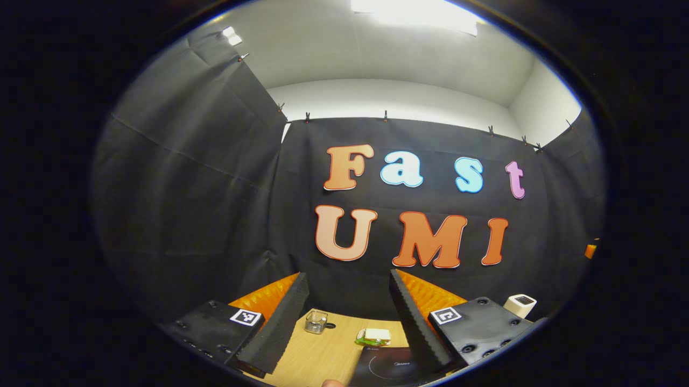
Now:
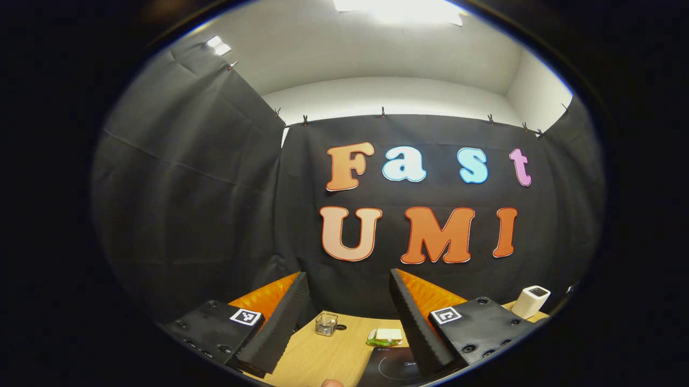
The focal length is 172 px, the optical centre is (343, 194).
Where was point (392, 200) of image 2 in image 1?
[387, 203]
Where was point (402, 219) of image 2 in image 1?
[397, 222]
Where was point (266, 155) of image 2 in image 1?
[266, 149]
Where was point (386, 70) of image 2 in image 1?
[392, 73]
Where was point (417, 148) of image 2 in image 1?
[416, 154]
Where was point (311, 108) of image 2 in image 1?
[314, 105]
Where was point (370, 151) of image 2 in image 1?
[370, 154]
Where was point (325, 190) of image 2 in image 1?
[323, 188]
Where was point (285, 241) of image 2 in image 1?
[278, 237]
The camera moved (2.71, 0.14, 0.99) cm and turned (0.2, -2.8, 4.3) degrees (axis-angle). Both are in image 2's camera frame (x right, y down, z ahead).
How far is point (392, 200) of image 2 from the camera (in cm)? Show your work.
In image 1: (387, 203)
Lens distortion: small
With the camera's turn undone = (387, 203) rotated by (-0.2, 2.8, -4.3) degrees = (397, 200)
Shift in x = 397 − 392 = 5 px, too small to triangulate
Depth by eye ≈ 84.3 cm
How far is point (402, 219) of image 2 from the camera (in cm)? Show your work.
In image 1: (397, 222)
Lens distortion: small
With the camera's turn undone = (397, 222) rotated by (-0.2, 2.8, -4.3) degrees = (408, 219)
Shift in x = 408 − 402 = 6 px, too small to triangulate
Depth by eye ≈ 80.0 cm
